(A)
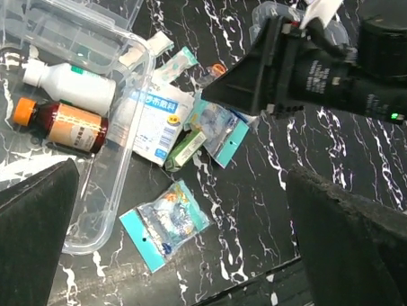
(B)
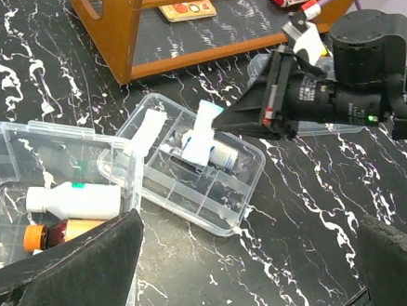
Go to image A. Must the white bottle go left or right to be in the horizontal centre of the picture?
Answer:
right
